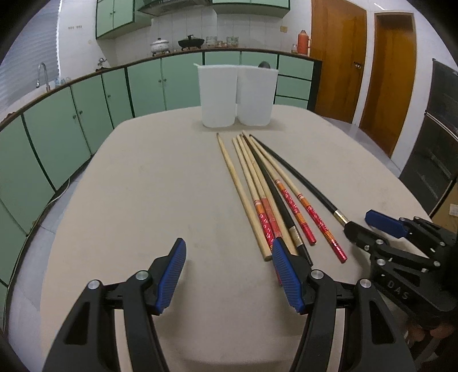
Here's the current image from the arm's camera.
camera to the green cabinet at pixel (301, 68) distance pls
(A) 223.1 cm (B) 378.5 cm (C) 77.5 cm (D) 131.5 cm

(D)

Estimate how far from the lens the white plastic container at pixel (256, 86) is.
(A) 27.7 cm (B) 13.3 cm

(A)

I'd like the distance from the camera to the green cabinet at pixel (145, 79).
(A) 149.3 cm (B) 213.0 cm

(A)

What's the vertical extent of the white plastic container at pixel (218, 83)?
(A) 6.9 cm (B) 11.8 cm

(B)

